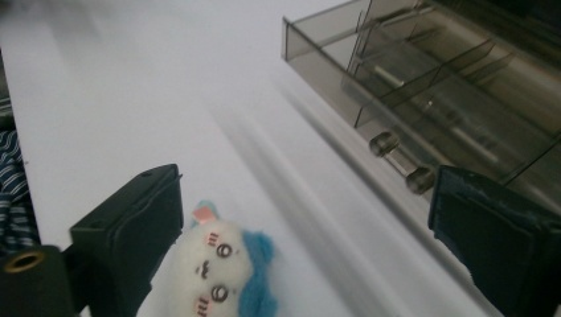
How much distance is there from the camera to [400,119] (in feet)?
0.448

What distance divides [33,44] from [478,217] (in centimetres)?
39.4

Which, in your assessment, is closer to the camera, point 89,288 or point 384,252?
point 89,288

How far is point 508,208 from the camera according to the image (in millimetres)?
67

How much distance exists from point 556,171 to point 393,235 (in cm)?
9.9

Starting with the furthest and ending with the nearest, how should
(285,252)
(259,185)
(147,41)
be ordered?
1. (147,41)
2. (259,185)
3. (285,252)

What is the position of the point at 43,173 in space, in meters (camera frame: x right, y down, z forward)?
(-0.171, 0.011, 0.206)

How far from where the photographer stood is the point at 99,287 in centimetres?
6.1

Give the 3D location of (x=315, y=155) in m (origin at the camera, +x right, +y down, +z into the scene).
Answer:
(0.029, -0.003, 0.236)

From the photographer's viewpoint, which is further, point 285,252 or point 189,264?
point 285,252

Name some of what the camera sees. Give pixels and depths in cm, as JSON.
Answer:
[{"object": "plush toy", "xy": [212, 271], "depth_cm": 14.2}]

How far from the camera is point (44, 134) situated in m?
0.226

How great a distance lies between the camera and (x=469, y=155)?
20.4cm

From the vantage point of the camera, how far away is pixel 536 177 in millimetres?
175

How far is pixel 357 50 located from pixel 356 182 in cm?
11.7

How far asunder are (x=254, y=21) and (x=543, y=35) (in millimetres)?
282

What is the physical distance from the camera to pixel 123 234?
6.3 cm

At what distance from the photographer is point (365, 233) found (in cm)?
19.9
